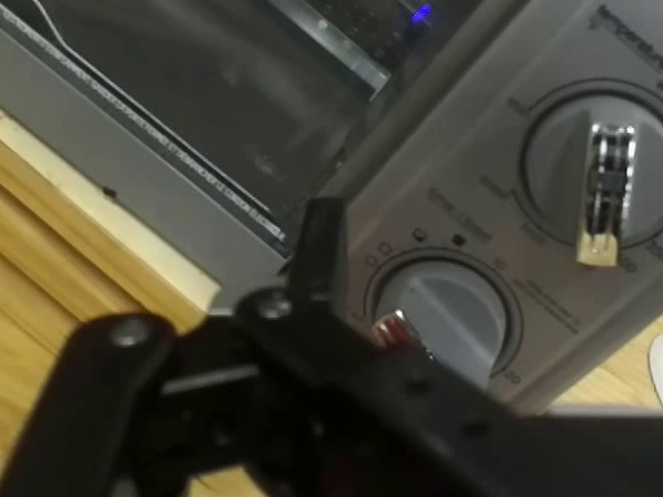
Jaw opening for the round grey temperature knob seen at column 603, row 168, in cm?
It's about 3.8 centimeters across.
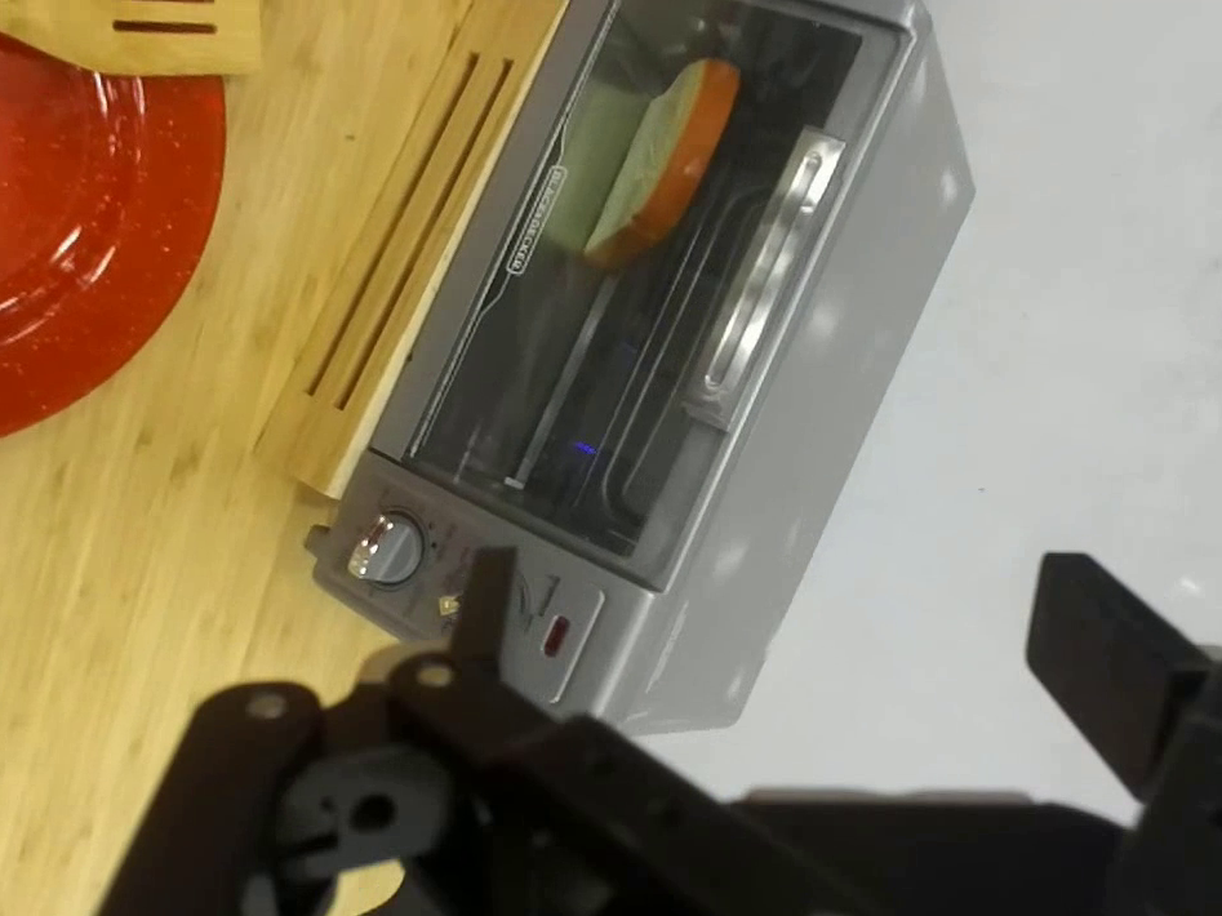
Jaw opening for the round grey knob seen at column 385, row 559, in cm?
It's about 3.3 centimeters across.
